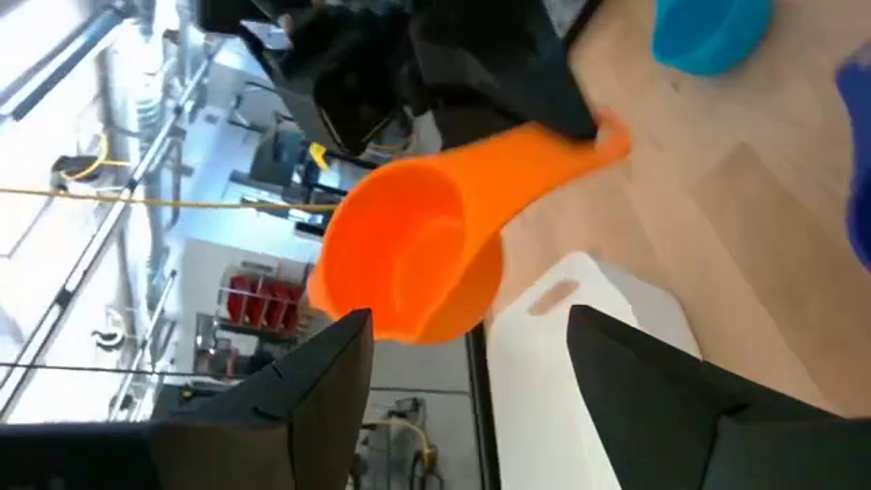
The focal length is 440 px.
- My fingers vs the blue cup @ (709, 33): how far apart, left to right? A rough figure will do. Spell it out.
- Right by eighteen centimetres.
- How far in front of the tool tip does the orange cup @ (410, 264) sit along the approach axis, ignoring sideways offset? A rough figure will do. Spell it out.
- Ten centimetres.
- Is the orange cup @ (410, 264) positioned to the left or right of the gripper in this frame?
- Left.
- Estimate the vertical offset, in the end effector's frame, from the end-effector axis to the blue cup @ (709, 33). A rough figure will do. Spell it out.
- Up by nine centimetres.
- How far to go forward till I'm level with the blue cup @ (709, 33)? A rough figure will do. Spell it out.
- Twenty-five centimetres.
